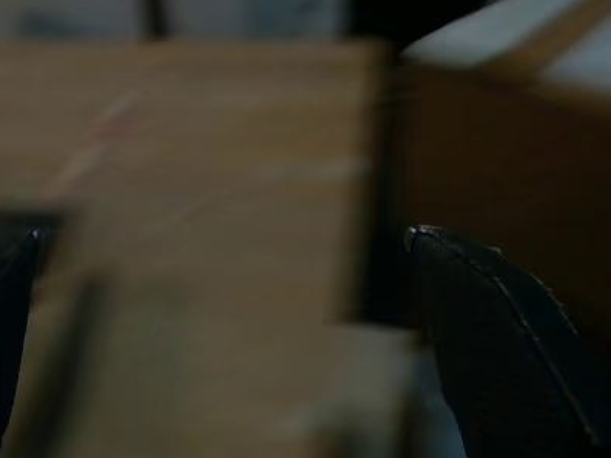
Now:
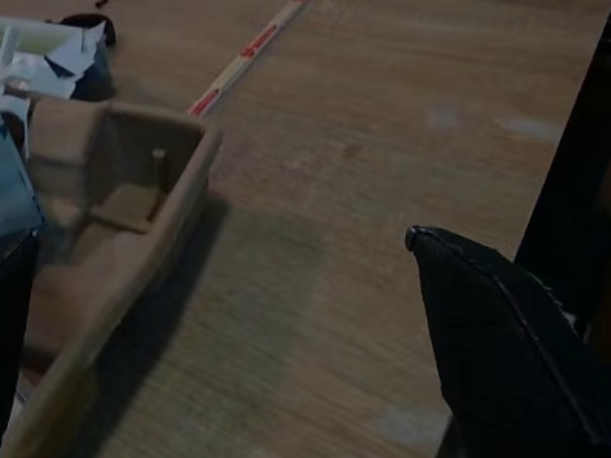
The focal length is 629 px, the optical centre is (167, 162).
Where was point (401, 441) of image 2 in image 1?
[291, 434]
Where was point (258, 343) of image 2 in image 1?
[157, 385]
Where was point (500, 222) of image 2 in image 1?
[327, 246]
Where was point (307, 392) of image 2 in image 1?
[207, 415]
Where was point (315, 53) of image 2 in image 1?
[154, 133]
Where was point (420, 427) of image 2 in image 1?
[302, 419]
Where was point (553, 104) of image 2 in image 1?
[348, 147]
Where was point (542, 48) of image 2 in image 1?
[331, 106]
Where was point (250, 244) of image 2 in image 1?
[132, 304]
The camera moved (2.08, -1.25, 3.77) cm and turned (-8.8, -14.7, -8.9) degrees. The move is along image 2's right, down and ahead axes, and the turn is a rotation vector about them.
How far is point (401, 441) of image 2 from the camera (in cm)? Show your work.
Match in image 1: (291, 434)
Lens distortion: small
Without the rotation = (291, 434) rotated by (8.8, 14.7, 8.9) degrees = (420, 370)
Shift in y = 370 - 441 = -71 px
Pixels from centre = 370 - 162 = 208 px
Depth = (focal length * move down - pixels from centre * move ahead) / shift = (629 * (-1.25) - 208 * 3.77) / (-71) = (-786.25 - 784.16) / (-71) = -1570.41 / (-71) = 22.1 cm
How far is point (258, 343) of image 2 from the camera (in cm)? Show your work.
Match in image 1: (157, 385)
Lens distortion: small
Without the rotation = (157, 385) rotated by (8.8, 14.7, 8.9) degrees = (291, 293)
Shift in y = 293 - 343 = -50 px
Pixels from centre = 293 - 162 = 131 px
Depth = (focal length * move down - pixels from centre * move ahead) / shift = (629 * (-1.25) - 131 * 3.77) / (-50) = (-786.25 - 493.87) / (-50) = -1280.12 / (-50) = 25.6 cm
